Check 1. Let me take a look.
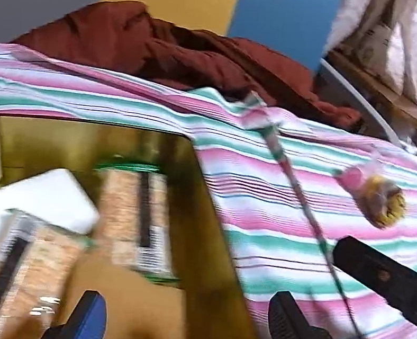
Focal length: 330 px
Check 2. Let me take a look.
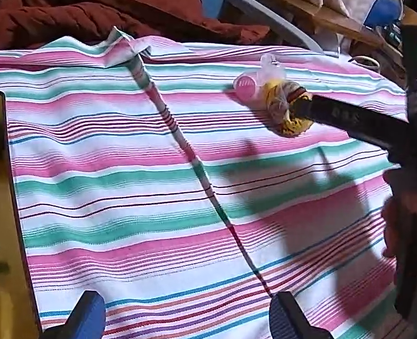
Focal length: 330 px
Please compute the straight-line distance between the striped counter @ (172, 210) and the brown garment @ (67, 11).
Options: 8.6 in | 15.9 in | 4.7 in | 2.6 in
15.9 in
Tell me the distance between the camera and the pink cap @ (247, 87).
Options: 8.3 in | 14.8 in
14.8 in
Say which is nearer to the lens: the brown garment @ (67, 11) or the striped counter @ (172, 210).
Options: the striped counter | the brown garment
the striped counter
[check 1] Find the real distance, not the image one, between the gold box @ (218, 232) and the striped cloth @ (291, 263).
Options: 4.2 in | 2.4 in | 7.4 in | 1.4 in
4.2 in
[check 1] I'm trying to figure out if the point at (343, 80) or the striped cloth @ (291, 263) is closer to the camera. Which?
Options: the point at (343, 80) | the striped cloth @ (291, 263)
the striped cloth @ (291, 263)
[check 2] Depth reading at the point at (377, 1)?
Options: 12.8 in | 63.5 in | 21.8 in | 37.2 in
63.5 in
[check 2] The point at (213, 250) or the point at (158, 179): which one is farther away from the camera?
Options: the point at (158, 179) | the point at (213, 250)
the point at (158, 179)
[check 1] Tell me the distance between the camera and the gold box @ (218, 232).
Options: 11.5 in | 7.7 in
7.7 in
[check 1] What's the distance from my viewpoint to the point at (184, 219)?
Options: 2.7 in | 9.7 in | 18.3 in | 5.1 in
9.7 in
